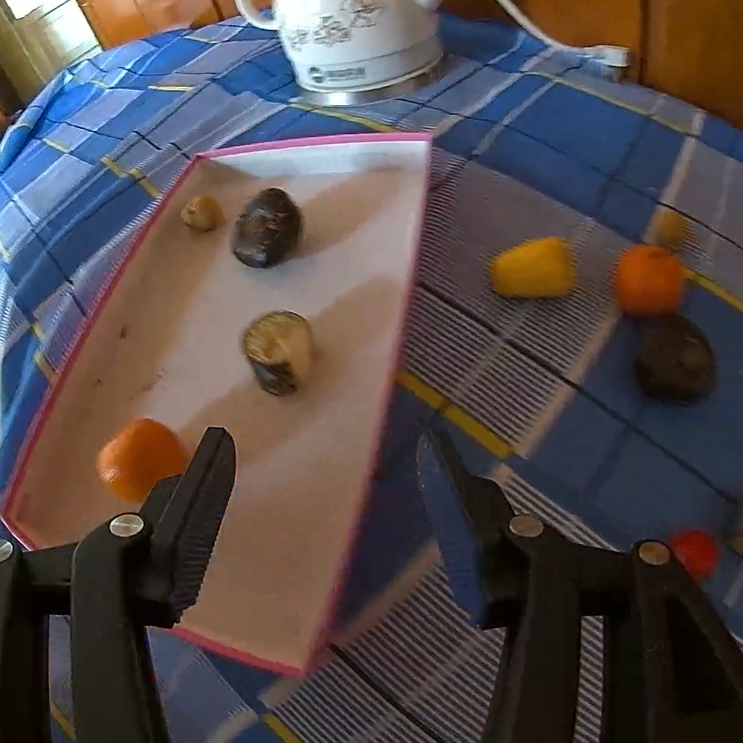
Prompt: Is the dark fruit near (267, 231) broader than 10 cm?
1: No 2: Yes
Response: 1: No

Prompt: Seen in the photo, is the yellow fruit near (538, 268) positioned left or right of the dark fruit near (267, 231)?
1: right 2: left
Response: 1: right

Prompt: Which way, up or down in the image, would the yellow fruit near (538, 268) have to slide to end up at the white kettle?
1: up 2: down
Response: 1: up

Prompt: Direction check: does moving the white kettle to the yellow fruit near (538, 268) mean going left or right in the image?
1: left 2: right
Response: 2: right

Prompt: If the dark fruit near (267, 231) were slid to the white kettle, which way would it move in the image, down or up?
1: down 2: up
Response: 2: up

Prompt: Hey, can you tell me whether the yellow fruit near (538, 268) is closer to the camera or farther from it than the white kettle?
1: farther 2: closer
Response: 2: closer

